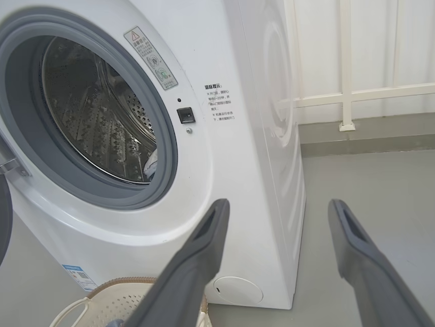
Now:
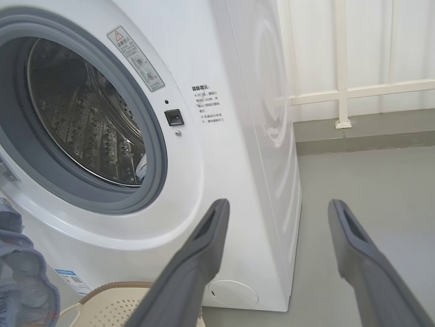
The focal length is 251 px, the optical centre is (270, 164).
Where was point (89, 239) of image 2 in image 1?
[97, 235]
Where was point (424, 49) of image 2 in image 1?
[428, 53]
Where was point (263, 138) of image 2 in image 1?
[270, 137]
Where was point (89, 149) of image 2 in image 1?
[98, 147]
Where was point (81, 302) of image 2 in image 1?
[88, 297]
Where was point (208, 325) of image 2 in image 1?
[213, 321]
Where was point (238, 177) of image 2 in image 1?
[246, 174]
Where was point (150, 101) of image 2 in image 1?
[163, 100]
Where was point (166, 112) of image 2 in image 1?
[178, 110]
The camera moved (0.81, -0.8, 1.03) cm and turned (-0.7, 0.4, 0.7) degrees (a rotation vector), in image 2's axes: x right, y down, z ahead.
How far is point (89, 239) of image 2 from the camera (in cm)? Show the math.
Match in image 1: (97, 235)
Lens distortion: too large to triangulate
Estimated depth ~ 50.0 cm
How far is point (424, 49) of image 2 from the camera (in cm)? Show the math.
Match in image 1: (428, 53)
Lens distortion: small
With the camera's turn undone = (428, 53) rotated by (0.7, -0.4, -0.7) degrees = (425, 48)
Parallax in x = 425 - 424 = 1 px, too small to triangulate
Estimated depth ~ 94.1 cm
